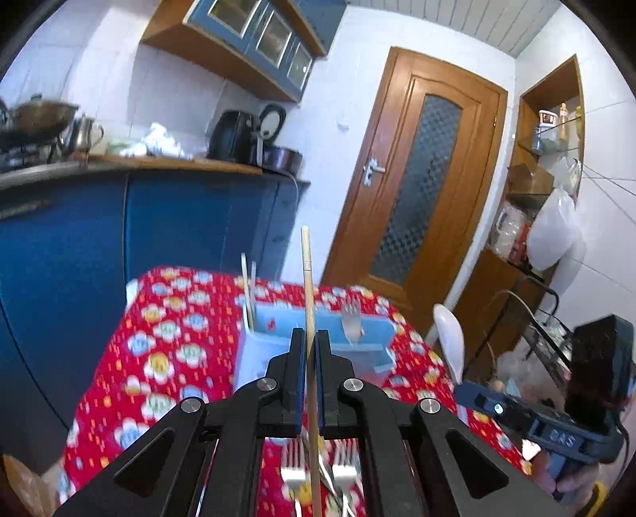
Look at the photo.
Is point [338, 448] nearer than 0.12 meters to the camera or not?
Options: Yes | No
No
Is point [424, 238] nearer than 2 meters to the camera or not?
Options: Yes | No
Yes
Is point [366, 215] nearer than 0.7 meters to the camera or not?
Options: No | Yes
No
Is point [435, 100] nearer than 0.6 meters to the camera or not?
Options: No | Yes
No
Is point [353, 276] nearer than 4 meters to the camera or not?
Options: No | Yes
Yes
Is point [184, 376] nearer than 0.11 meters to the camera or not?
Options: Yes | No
No
